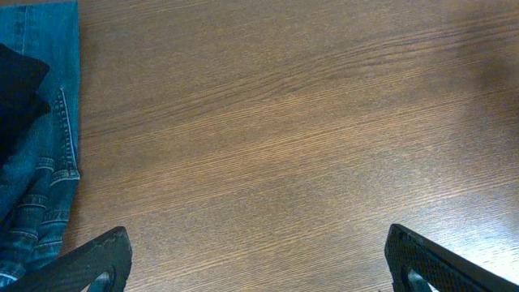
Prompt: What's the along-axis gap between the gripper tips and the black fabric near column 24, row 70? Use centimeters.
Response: 21.5

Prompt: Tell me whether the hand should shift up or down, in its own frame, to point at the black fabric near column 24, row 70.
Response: up

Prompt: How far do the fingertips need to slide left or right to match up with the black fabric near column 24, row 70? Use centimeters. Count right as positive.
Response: -25.1

